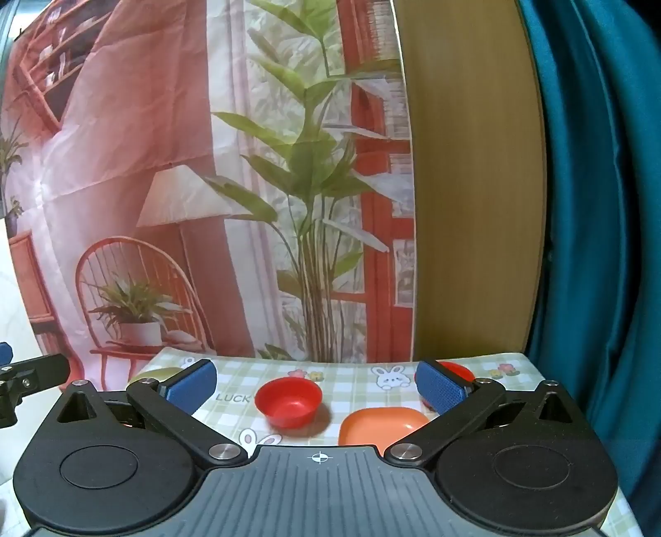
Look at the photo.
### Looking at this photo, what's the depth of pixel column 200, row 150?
approx. 22.6 inches

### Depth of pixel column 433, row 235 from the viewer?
approx. 24.5 inches

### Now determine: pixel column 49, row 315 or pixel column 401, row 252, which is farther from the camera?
pixel column 49, row 315

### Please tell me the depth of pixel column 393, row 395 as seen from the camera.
approx. 22.5 inches

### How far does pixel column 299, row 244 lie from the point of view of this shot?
approx. 25.4 inches

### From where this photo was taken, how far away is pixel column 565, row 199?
approx. 18.3 inches

